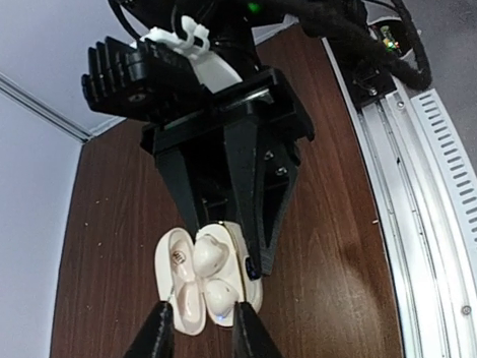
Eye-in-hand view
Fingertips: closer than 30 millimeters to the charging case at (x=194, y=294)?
No.
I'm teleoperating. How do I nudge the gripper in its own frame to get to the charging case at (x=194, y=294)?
Left: 4 millimeters, down: 45 millimeters, forward: 47 millimeters.
